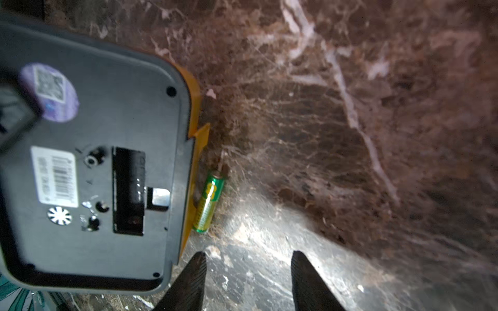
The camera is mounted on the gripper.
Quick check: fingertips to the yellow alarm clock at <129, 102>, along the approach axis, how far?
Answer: 21 millimetres.
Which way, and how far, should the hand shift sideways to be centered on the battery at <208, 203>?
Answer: Should be 29 millimetres to the left.
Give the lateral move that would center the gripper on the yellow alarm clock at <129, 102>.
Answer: 56 millimetres to the left.
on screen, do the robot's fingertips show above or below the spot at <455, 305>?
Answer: In the frame, the robot's fingertips are above the spot at <455, 305>.
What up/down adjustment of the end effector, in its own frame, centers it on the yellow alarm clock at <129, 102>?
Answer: You'd move 74 millimetres up.
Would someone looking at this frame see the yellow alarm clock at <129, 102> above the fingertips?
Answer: Yes.
